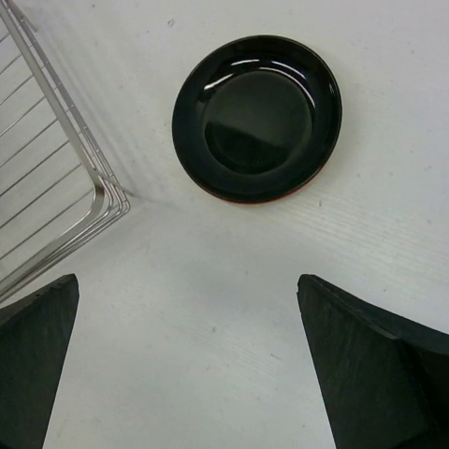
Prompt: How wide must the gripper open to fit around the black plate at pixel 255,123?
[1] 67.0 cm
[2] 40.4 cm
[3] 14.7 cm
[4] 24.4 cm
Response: 3

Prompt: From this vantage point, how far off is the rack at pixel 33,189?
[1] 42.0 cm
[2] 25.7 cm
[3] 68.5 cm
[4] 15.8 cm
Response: 1

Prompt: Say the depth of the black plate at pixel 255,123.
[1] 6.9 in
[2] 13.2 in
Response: 2

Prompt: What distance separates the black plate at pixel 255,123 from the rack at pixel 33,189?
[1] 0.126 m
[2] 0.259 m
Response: 2

